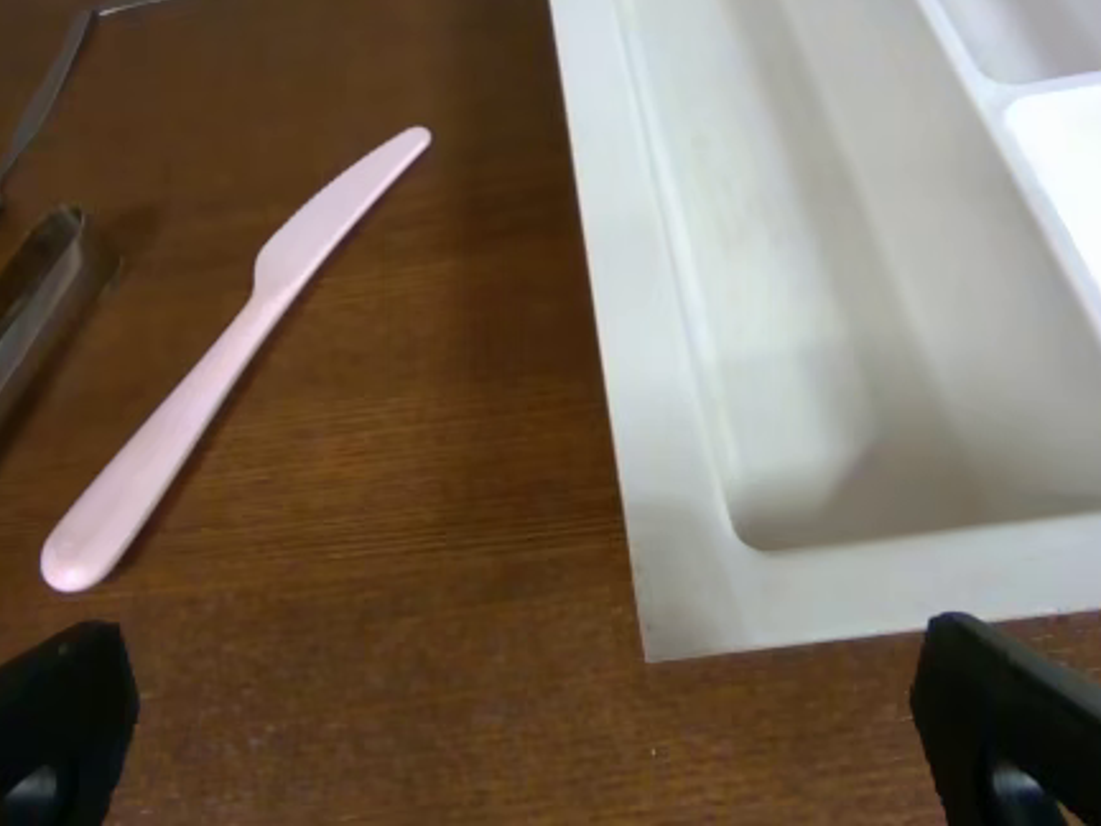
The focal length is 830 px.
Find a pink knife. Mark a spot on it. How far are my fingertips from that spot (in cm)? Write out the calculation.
Where the fingertips would meet: pixel (523, 662), depth ≈ 9.5 cm
Pink knife: pixel (105, 518), depth ≈ 21.8 cm
Forward = object depth - fingertip depth = 21.8 - 9.5 = 12.3 cm
Right of the fingertips ≈ -11.2 cm
Down from the fingertips ≈ 0.6 cm
Straight-line distance = sqrt(forward^2 + right^2 + down^2) = sqrt(12.3^2 + (-11.2)^2 + 0.6^2) = 16.6 cm
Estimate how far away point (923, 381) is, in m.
0.204
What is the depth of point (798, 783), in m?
0.166
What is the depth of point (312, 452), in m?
0.224
